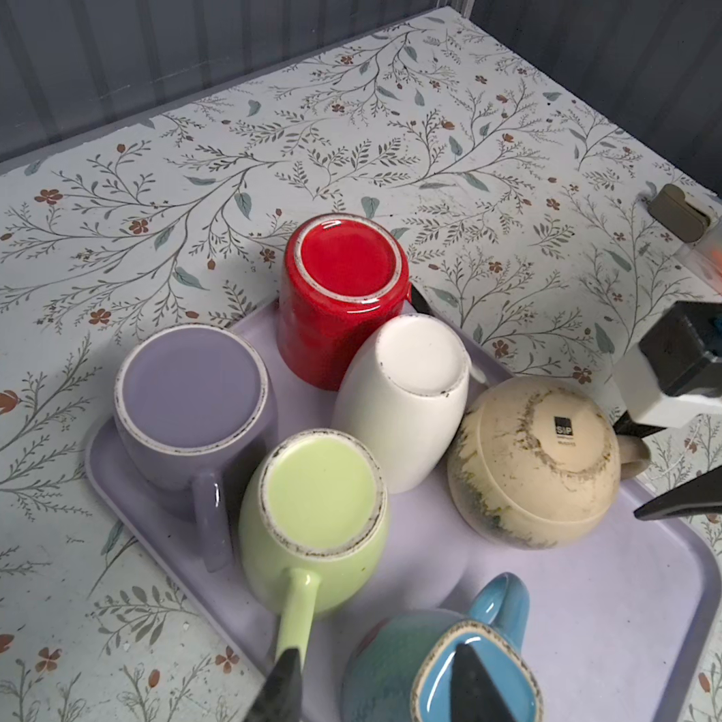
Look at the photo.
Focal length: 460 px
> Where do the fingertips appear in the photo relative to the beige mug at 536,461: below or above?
Below.
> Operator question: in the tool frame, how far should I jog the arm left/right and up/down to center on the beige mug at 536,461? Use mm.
90 millimeters right, then 49 millimeters down.
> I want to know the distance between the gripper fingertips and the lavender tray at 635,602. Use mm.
297 millimeters.
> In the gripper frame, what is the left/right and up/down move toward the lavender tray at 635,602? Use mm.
182 millimeters right, then 166 millimeters down.
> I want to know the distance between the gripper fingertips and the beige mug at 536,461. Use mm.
182 millimeters.
